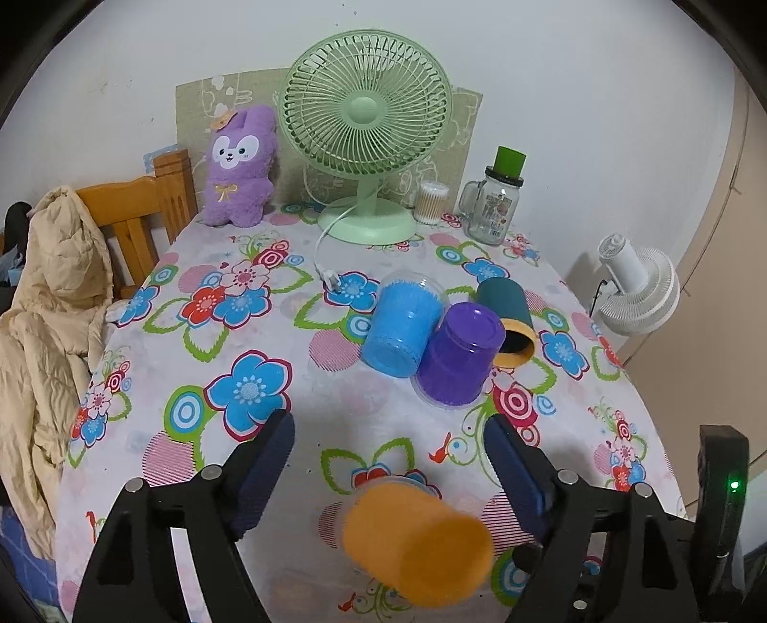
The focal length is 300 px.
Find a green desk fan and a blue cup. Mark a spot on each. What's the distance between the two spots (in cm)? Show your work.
Green desk fan: pixel (367, 130), depth ~ 28.8 cm
Blue cup: pixel (403, 326), depth ~ 25.3 cm
Offset in the image plane ~ 23.9 cm
Depth offset = 28.8 - 25.3 = 3.5 cm
Straight-line distance = sqrt(offset in the image plane**2 + depth offset**2) = sqrt(23.9**2 + 3.5**2) = 24.2 cm
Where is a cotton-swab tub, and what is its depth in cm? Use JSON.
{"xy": [430, 201], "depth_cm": 50.2}
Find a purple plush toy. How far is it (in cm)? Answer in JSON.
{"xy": [240, 168], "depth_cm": 38.4}
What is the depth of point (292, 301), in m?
0.334
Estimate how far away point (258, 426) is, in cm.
22.2
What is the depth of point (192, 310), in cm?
30.2
